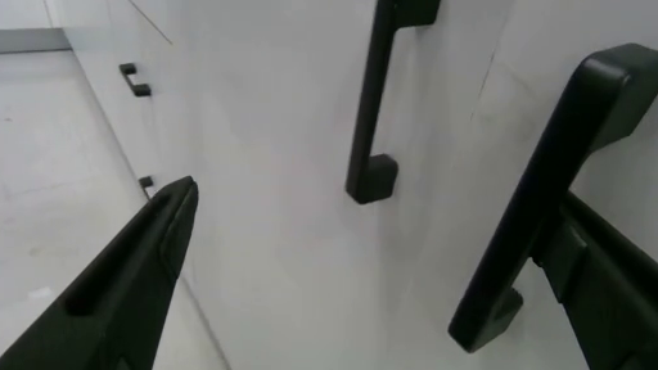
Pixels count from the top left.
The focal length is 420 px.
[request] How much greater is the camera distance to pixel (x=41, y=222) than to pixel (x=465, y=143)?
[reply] 796 mm
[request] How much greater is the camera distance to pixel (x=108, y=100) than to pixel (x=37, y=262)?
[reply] 180 mm
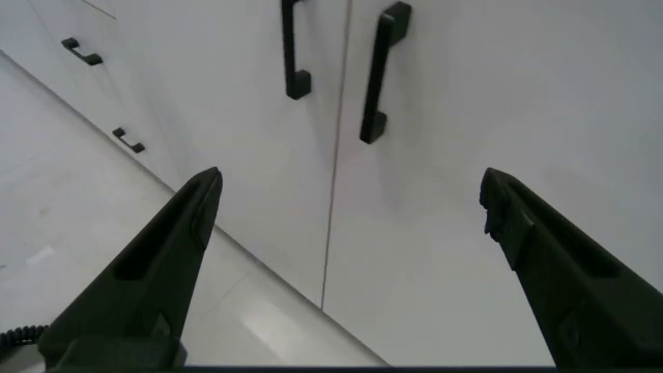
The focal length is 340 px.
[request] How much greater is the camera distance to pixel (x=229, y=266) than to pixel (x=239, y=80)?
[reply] 412 mm
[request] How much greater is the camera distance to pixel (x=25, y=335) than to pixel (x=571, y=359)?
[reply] 437 mm
